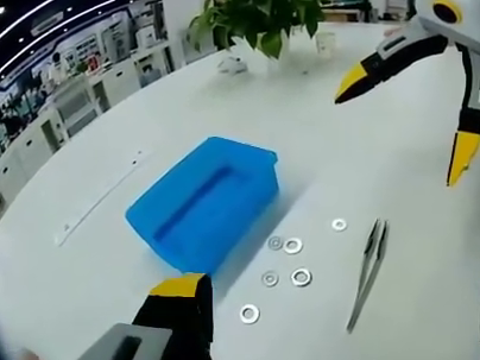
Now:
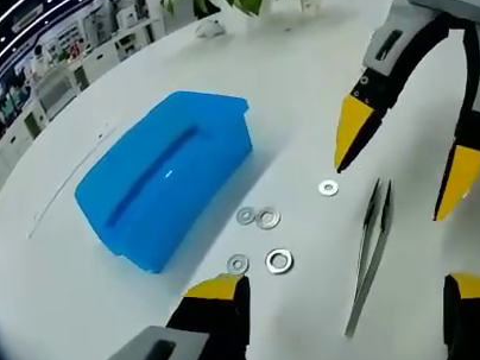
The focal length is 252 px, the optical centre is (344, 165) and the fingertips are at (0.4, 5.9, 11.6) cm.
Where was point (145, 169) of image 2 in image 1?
[187, 198]
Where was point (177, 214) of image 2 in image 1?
[222, 239]
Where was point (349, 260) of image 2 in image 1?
[352, 278]
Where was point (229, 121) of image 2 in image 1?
[261, 169]
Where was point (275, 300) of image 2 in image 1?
[296, 304]
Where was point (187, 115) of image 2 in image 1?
[222, 158]
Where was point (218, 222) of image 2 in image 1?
[253, 247]
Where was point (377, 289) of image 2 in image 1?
[372, 299]
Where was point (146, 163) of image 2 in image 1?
[188, 194]
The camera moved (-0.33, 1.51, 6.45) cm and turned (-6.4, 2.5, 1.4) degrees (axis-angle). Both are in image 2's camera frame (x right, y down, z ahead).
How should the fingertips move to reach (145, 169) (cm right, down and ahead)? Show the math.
In image 1: (187, 198)
Lens distortion: too large to triangulate
Depth ≈ 21.0 cm
Right of the camera ≈ -21.6 cm
Down from the camera ≈ 0.4 cm
Offset = (right, down, depth) − fingertips = (-21.6, 0.4, 21.0) − (0.4, 5.9, 11.6) = (-22.0, -5.5, 9.4) cm
Would closing now pinch that exact spot? no
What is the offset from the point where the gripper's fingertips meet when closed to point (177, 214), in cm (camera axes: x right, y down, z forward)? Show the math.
In image 1: (222, 239)
Lens distortion: too large to triangulate
Depth ≈ 15.6 cm
Right of the camera ≈ -12.5 cm
Down from the camera ≈ 3.6 cm
Offset = (right, down, depth) − fingertips = (-12.5, 3.6, 15.6) − (0.4, 5.9, 11.6) = (-12.9, -2.3, 4.0) cm
Would closing now pinch that exact spot? no
